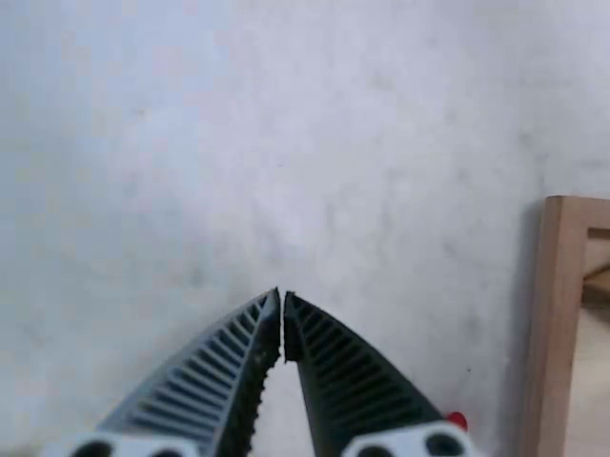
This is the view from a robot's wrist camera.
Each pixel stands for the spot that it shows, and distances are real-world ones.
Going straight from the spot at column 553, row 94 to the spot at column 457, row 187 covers 1.7 inches.
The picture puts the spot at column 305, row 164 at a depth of 5.3 inches.
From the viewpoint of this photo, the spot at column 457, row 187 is 5.5 inches away.
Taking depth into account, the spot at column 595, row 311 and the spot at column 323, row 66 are 4.7 inches apart.
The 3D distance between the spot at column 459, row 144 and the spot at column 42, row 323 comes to 5.6 inches.
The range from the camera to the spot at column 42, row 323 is 5.2 inches.
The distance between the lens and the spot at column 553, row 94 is 5.6 inches.
